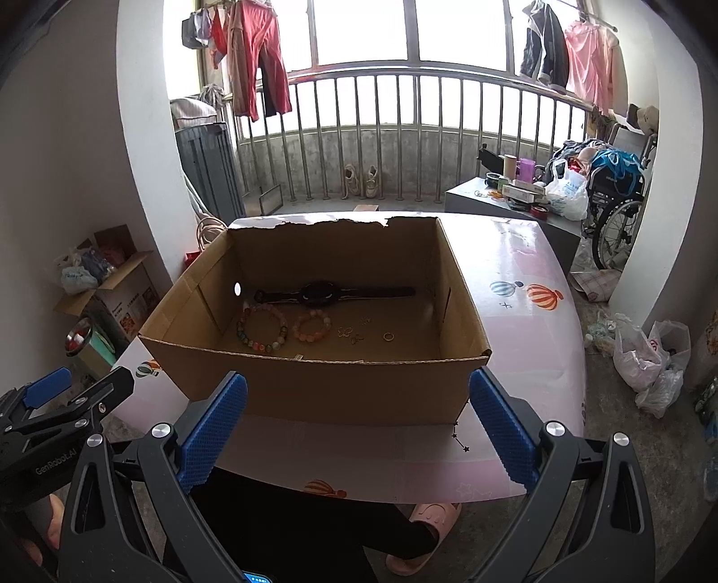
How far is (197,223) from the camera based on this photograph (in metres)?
1.150

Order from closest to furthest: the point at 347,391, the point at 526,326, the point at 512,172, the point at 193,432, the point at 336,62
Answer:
the point at 193,432
the point at 347,391
the point at 526,326
the point at 512,172
the point at 336,62

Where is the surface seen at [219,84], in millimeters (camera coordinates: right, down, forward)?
(-1176, -1822, 1622)

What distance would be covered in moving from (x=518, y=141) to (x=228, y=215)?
2.090 m

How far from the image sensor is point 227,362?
0.193 m

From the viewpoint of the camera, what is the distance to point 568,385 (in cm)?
24.9

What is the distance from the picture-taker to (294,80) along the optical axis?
1.546 metres

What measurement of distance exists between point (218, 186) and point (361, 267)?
4.547 ft

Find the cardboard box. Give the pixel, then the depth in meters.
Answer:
(313,380), 0.193 meters

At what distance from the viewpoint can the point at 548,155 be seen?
153.0 centimetres

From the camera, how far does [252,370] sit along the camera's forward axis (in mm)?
194

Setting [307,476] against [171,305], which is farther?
[171,305]

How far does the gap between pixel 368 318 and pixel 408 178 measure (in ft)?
6.224

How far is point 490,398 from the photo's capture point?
87 mm

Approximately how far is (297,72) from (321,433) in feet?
7.776

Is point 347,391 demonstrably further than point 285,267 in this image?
No

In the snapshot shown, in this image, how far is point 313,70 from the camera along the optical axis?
1564 mm

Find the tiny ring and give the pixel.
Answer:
(388, 335)

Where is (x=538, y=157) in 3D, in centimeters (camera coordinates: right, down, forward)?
(139.8, -106.9, 156.8)
